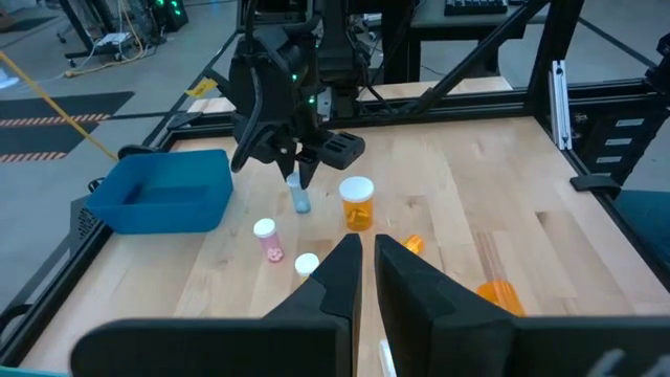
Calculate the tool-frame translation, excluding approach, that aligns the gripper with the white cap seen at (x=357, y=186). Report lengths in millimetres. To line the gripper up with the white cap seen at (x=357, y=186) in its own frame, it should move 15 mm to the right and 91 mm down.
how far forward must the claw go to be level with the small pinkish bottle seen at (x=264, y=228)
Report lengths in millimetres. 277 mm.
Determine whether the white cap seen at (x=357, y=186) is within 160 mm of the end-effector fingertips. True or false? false
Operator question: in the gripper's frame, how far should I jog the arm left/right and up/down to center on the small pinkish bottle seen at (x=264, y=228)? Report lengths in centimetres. The sideways and vertical offset from the gripper's axis to the small pinkish bottle seen at (x=264, y=228) is 10.1 cm to the left and 12.9 cm down.
